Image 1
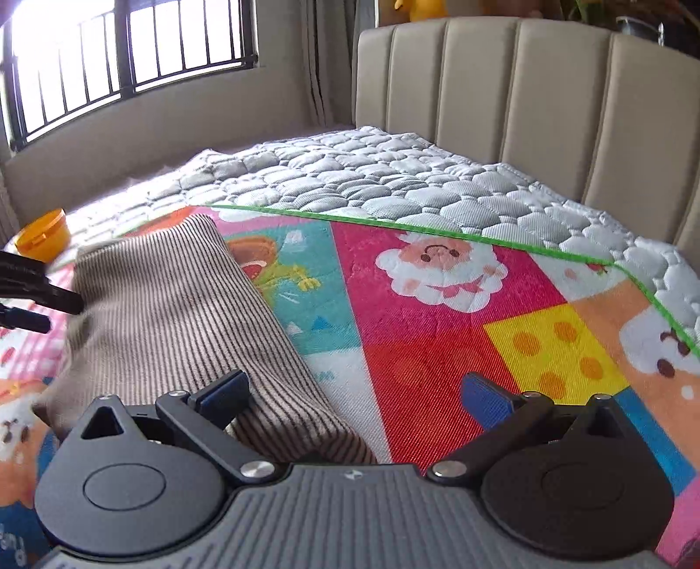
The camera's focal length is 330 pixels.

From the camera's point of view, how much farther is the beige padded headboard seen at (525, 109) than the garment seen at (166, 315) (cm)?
approx. 27 cm
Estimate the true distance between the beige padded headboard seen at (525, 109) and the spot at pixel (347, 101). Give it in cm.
approx. 131 cm
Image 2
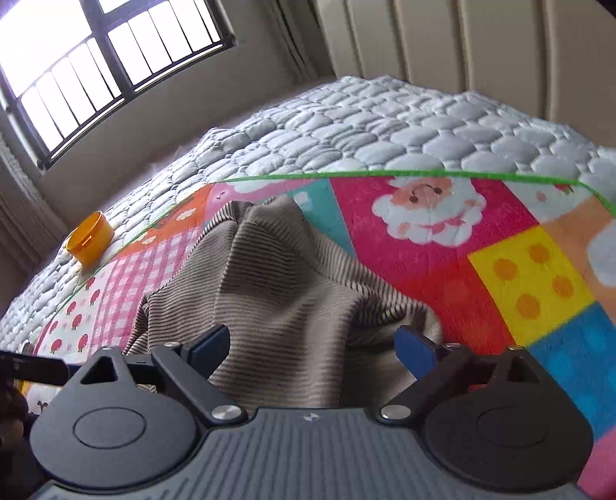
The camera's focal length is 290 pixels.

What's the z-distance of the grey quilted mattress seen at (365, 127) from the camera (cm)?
approx. 47 cm
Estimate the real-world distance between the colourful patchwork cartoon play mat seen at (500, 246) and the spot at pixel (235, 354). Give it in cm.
approx. 24 cm
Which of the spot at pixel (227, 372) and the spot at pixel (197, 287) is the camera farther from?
the spot at pixel (197, 287)
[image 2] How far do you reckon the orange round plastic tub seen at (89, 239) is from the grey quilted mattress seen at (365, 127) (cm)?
approx. 59 cm
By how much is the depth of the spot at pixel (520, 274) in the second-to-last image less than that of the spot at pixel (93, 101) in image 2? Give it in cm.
78 cm
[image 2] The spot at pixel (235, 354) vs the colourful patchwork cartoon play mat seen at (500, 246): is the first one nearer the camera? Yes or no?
yes
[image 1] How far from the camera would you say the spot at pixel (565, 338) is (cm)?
approx. 22 cm
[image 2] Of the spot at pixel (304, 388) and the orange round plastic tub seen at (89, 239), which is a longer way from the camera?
the orange round plastic tub seen at (89, 239)
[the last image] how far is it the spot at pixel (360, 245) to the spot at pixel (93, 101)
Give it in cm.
approx. 172 cm
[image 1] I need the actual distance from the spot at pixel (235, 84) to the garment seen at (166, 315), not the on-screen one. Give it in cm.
approx. 158 cm
